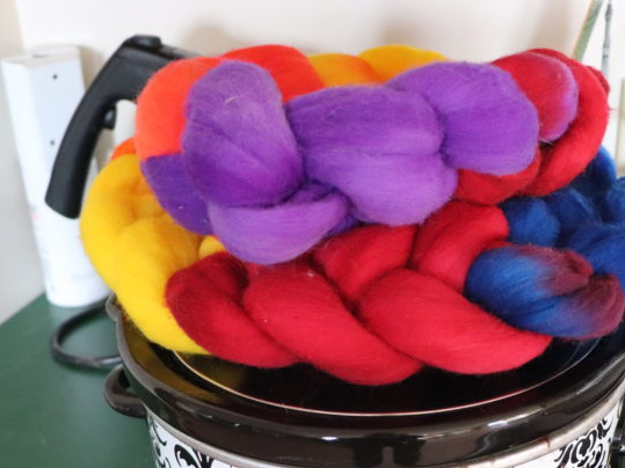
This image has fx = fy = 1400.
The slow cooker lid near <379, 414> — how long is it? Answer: The physical length of the slow cooker lid near <379, 414> comes to roughly 0.250 m.
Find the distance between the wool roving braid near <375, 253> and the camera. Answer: Seen from the camera, the wool roving braid near <375, 253> lies at a depth of 0.738 m.
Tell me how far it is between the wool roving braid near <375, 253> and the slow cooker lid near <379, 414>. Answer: The actual distance between the wool roving braid near <375, 253> and the slow cooker lid near <379, 414> is close to 0.085 m.
